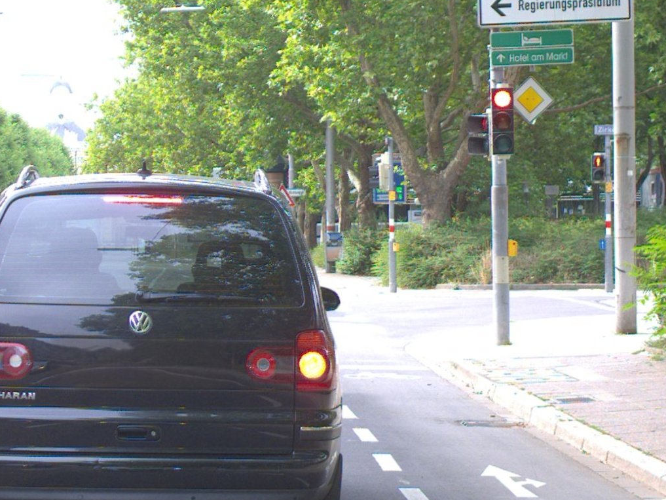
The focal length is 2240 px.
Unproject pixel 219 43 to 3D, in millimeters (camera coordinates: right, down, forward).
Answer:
(-3498, -6324, 69187)

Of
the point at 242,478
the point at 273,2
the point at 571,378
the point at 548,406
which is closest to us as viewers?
the point at 242,478

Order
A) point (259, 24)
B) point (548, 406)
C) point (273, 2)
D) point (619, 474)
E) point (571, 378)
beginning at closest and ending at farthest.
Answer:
point (619, 474)
point (548, 406)
point (571, 378)
point (273, 2)
point (259, 24)

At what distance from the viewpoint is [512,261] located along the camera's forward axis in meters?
50.6

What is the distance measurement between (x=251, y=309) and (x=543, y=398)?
10.1 metres

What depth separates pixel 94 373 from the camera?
9.04m

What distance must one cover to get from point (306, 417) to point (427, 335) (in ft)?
71.3

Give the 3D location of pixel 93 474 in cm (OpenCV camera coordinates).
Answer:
(-96, 89, 896)

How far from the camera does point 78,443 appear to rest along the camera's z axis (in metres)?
8.98

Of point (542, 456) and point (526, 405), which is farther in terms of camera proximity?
point (526, 405)

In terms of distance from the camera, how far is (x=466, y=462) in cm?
1479

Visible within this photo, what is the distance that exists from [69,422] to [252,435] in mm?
747

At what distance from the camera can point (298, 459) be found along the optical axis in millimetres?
9044

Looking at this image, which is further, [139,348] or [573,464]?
[573,464]

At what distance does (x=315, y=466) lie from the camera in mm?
9068

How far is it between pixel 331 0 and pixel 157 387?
4281 centimetres

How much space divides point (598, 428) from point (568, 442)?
0.24m

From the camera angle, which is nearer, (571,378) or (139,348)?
(139,348)

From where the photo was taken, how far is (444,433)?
55.8ft

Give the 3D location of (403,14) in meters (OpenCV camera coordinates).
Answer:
(1.56, -5.23, 50.25)

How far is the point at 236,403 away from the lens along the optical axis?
9.04 m

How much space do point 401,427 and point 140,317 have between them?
333 inches

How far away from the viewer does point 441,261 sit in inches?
2045
